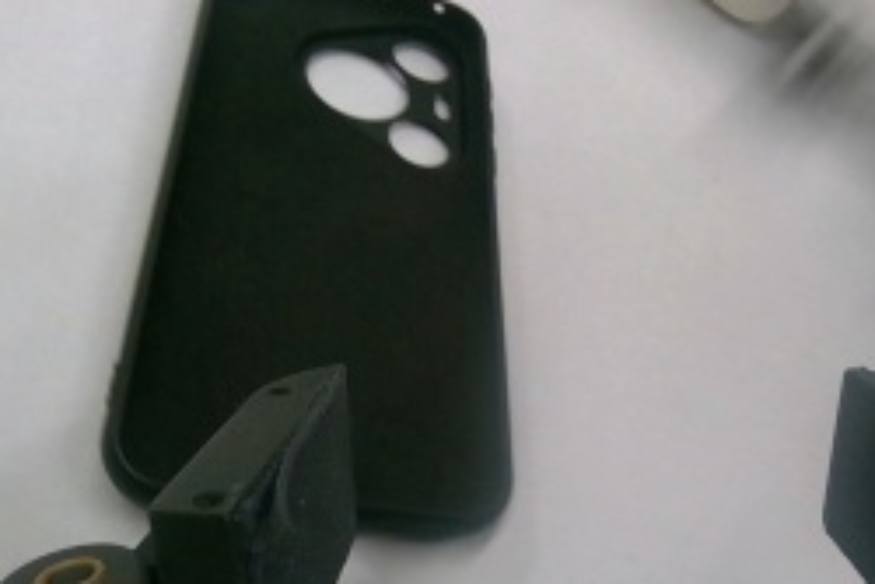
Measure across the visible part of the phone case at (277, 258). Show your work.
Physical size ≈ 8.2 cm
Opposite edges: (148, 258), (495, 258)
Apparent size = 495 - 148 = 347 px
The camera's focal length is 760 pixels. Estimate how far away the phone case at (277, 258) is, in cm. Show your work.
Distance = focal length * physical size / apparent size = 760 * 8.2 / 347 = 18.0 cm
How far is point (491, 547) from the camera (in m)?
0.164
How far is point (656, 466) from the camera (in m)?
0.192
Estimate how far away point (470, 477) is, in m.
0.165
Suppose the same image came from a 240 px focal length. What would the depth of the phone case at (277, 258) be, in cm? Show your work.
Distance = focal length * physical size / apparent size = 240 * 8.2 / 347 = 5.7 cm
